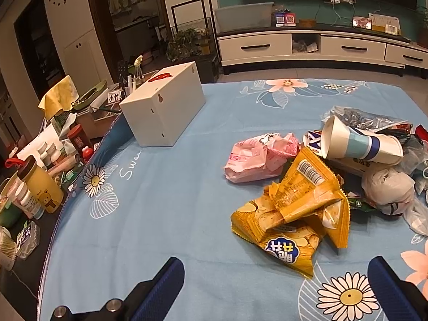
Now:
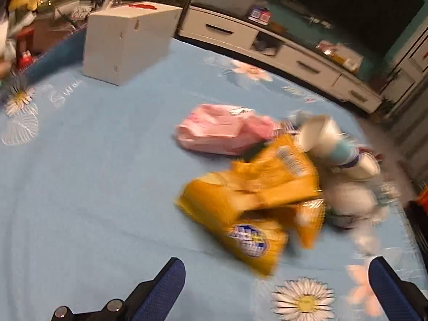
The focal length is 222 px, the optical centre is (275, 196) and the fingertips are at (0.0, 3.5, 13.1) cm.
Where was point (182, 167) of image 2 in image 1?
[234, 199]
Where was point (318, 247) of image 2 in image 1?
[363, 241]
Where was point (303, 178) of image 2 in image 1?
[320, 185]
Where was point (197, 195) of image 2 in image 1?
[239, 223]
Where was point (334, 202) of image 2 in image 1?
[373, 194]
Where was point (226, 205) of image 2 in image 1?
[257, 227]
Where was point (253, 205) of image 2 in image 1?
[274, 223]
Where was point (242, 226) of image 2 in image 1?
[274, 240]
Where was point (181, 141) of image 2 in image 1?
[229, 178]
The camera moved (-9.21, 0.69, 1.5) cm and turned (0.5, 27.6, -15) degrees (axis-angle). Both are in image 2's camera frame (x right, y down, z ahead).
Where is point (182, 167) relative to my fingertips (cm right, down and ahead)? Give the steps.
Match in image 1: (234, 199)
Lens distortion: too large to triangulate
Depth ≈ 25.0 cm
Right of the camera ≈ -11.2 cm
Down from the camera ≈ -3.5 cm
Offset = (right, down, depth) − fingertips = (-11.2, -3.5, 25.0) − (0.0, 3.5, 13.1) = (-11.2, -7.0, 11.9) cm
Would closing now pinch that exact spot? no
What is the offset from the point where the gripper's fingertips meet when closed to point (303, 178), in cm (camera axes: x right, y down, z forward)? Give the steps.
Match in image 1: (320, 185)
Lens distortion: small
With the camera's turn undone = (320, 185) rotated by (-0.5, -27.6, 15) degrees = (213, 185)
Disparity in x = 213 − 303 = -90 px
Pixels from centre = 213 − 275 = -62 px
Depth = (focal length × move right − pixels from centre × move ahead) / disparity = (222 × (-9.21) − (-62) × 1.5) / (-90) = (-2044.62 − (-93)) / (-90) = -1951.62 / (-90) = 21.7 cm
Right of the camera = (x − centre x) × depth / focal length = (303 − 275) × 21.7 / 222 = 2.7 cm
Down from the camera = (y − centre y) × depth / focal length = (178 − 196) × 21.7 / 222 = -1.8 cm
Offset = (right, down, depth) − fingertips = (2.7, -1.8, 21.7) − (0.0, 3.5, 13.1) = (2.7, -5.3, 8.6) cm
Would closing now pinch that exact spot? no
